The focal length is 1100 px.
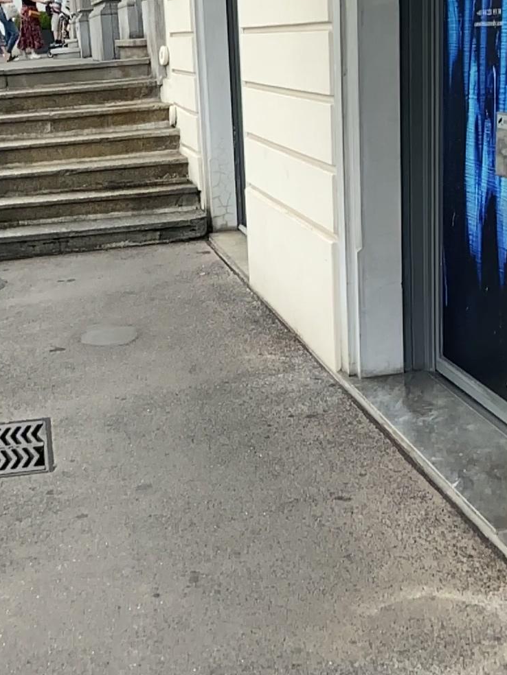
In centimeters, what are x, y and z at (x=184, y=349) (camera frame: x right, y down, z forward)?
(-32, 5, 498)

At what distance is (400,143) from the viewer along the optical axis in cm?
426

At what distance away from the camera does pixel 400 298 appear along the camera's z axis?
14.4ft

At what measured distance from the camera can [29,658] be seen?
102 inches

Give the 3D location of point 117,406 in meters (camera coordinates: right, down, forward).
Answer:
(-0.54, 0.27, 4.31)

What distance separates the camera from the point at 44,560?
308 centimetres

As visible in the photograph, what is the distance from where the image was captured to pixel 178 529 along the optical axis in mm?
3239

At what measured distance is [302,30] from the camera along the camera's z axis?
177 inches

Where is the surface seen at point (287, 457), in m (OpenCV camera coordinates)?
(0.11, 0.40, 3.73)

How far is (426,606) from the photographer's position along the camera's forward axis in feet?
9.02

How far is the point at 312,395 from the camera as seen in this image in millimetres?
4319

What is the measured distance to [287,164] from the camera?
491 cm
